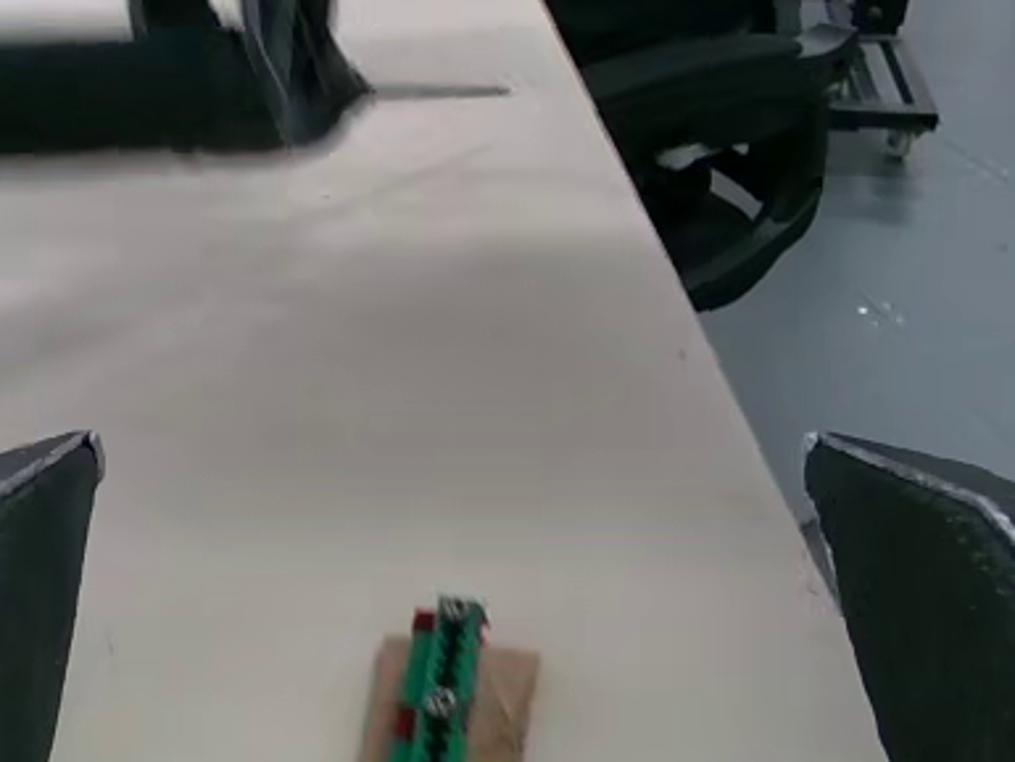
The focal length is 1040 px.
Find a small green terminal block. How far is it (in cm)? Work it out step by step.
Pixel: (433, 715)
Opposite edges: (398, 730), (465, 739)
Apparent size = sqrt((465 - 398)^2 + (739 - 730)^2) = 68 px
Real size ≈ 1.2 cm
Distance from the camera = focal length * real size / apparent size = 1040 * 1.2 / 68 = 18.4 cm
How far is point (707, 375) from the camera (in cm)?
26.6
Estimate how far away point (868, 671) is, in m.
0.088
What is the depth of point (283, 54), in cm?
25.6
